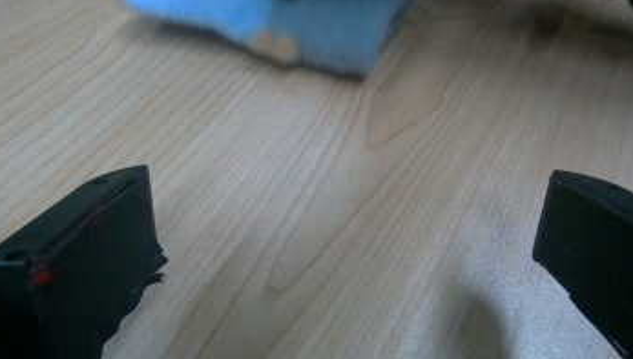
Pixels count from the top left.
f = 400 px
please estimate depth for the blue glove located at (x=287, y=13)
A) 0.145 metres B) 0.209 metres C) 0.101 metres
A

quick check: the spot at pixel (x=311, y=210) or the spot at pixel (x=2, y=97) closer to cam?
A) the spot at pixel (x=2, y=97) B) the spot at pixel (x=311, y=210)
B

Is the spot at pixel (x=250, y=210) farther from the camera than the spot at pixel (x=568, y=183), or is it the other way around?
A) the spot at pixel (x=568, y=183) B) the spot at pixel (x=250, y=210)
B

